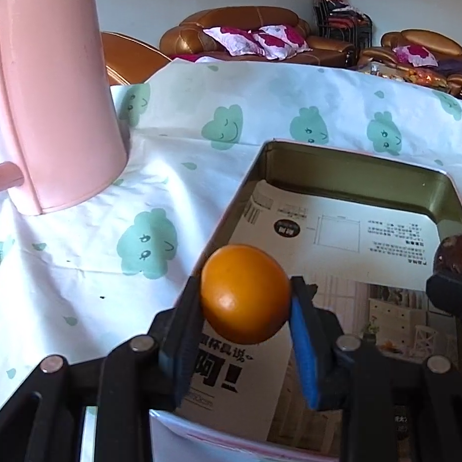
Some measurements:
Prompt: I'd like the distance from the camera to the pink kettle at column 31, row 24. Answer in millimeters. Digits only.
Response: 151

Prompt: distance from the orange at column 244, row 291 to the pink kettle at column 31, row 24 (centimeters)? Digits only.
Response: 23.3

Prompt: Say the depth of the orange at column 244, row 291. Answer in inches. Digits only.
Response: 3.9

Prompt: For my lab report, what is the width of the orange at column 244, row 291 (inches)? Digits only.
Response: 1.2

